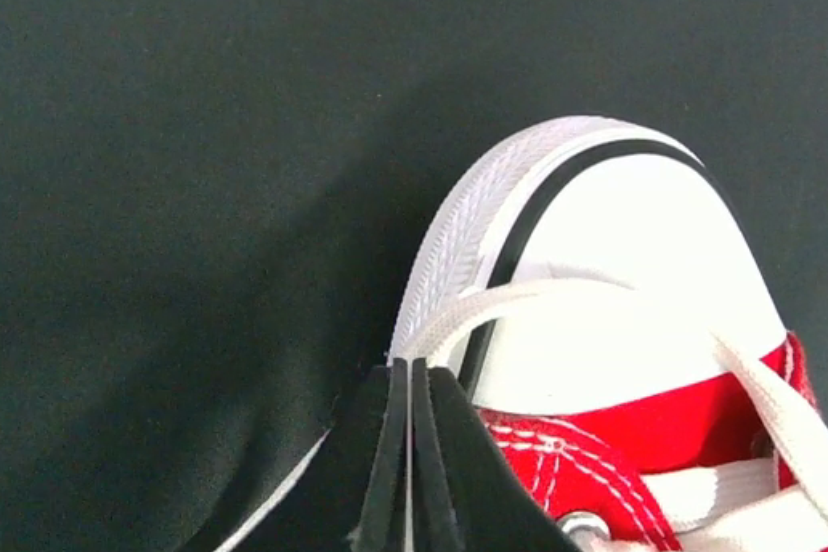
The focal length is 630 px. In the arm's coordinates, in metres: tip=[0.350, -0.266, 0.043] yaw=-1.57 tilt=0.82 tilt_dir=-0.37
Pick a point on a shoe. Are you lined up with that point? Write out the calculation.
Shoe: at (586, 289)
Where the gripper would land if it went straight down: (347, 394)
Gap right in the picture ≈ 0.023 m
Gap up in the picture ≈ 0.016 m
Picture right, in the arm's axes = (cos(yaw), sin(yaw)) = (cos(-1.57), sin(-1.57)) = (0.001, -1.000)
Picture up, in the arm's axes = (-sin(yaw), cos(yaw)) = (1.000, 0.001)
Move = gap right × picture right + gap up × picture up = 0.023 × (0.001, -1.000) + 0.016 × (1.000, 0.001) = (0.016, -0.023) m
Target = tip + move = (0.350, -0.266) + (0.016, -0.023) = (0.366, -0.289) m
Length of the move = √(0.016² + (-0.023)²) = 0.028 m
Lined up (within 0.02 m)? 0.028 ≥ 0.02, so no
